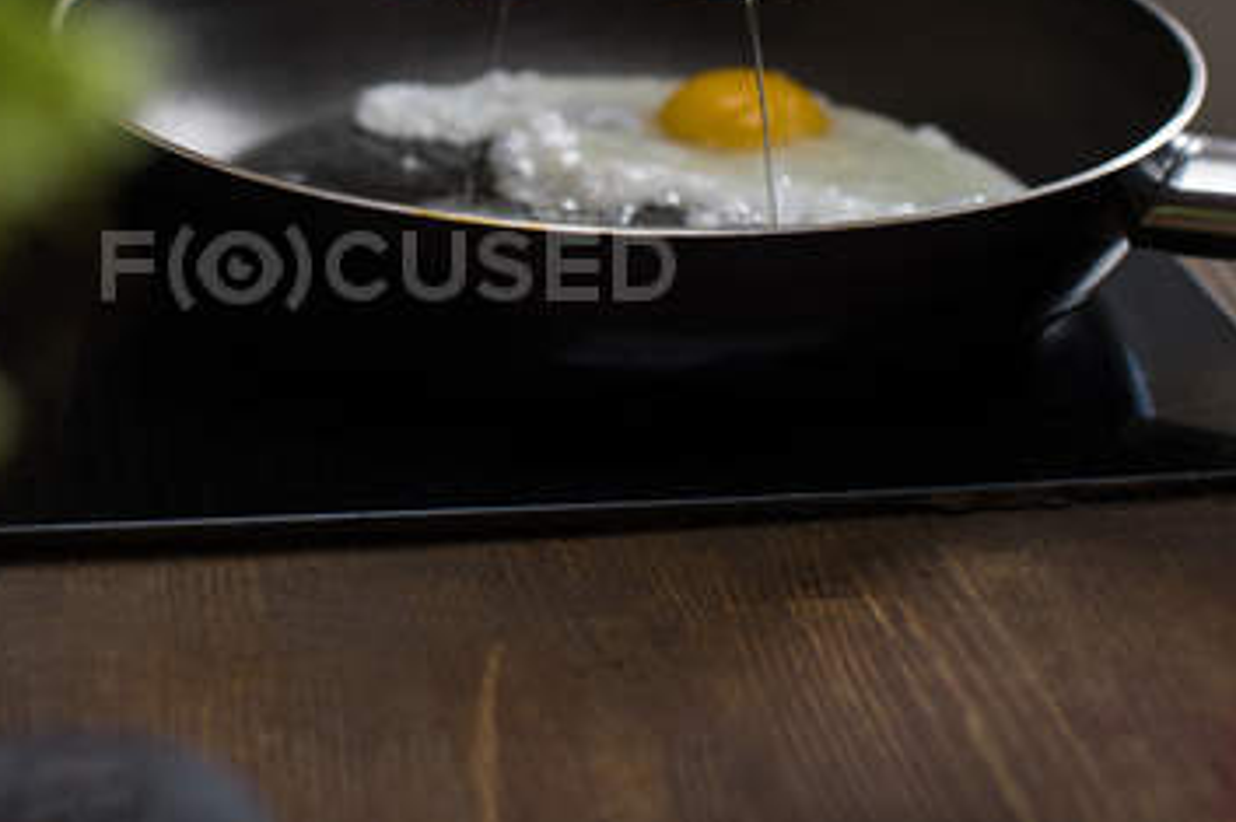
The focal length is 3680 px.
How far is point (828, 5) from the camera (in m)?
0.966
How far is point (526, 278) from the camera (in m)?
0.711
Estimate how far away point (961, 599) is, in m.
0.688
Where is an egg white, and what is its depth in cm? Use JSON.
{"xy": [663, 169], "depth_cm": 86.8}
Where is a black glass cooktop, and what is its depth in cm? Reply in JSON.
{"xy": [579, 438], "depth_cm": 74.0}
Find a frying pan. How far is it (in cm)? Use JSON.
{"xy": [828, 33], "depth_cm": 96.3}
